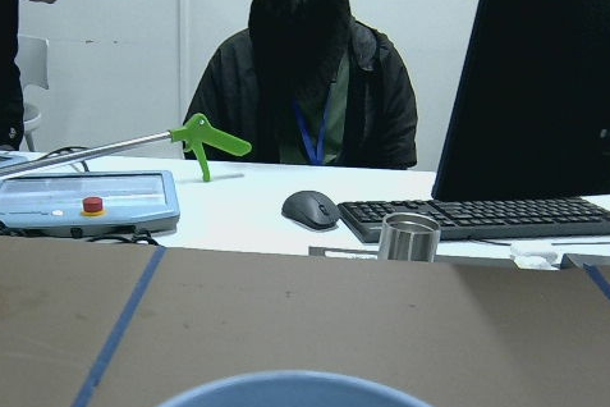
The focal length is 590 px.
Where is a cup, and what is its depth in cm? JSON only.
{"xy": [408, 238], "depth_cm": 58.2}
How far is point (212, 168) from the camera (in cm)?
117.9
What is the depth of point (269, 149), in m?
1.37
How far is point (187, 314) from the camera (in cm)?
46.2
